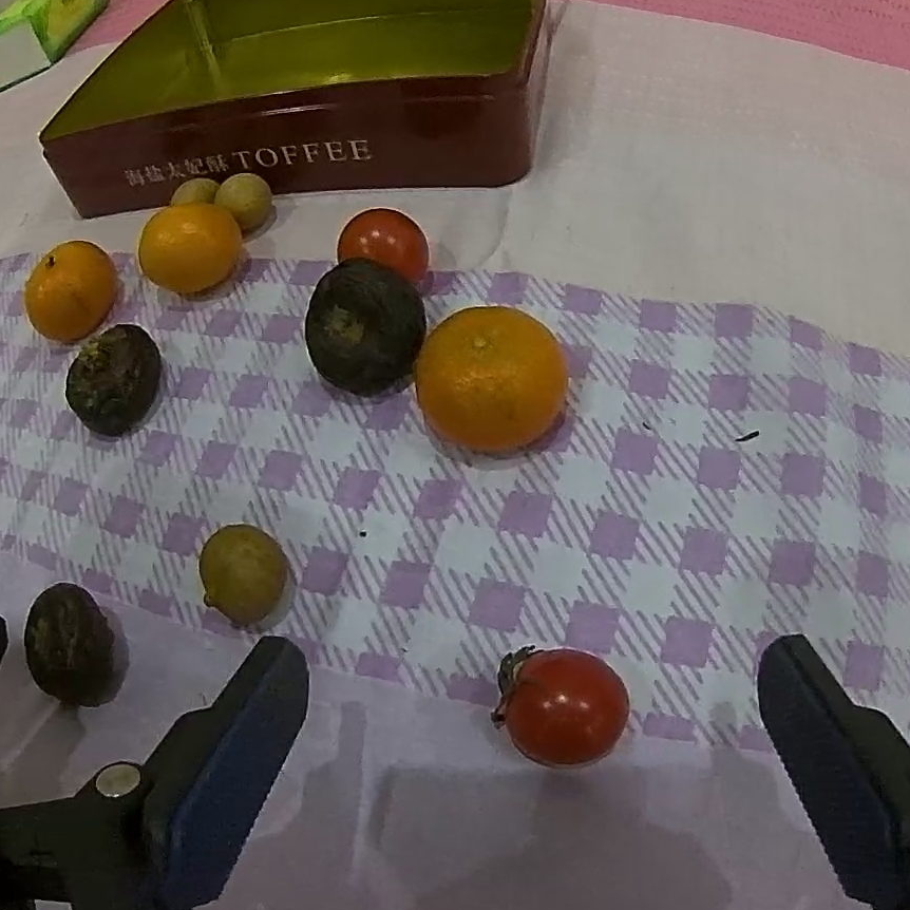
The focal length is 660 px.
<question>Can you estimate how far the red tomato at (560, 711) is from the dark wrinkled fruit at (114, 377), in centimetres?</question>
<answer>17.5 cm</answer>
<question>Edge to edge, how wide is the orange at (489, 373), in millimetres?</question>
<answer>42 mm</answer>
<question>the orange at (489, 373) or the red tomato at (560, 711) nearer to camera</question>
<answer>the red tomato</answer>
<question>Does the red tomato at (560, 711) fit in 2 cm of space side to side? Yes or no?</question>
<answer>no</answer>
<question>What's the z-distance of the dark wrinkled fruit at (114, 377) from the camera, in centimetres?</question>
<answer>18.5 cm</answer>
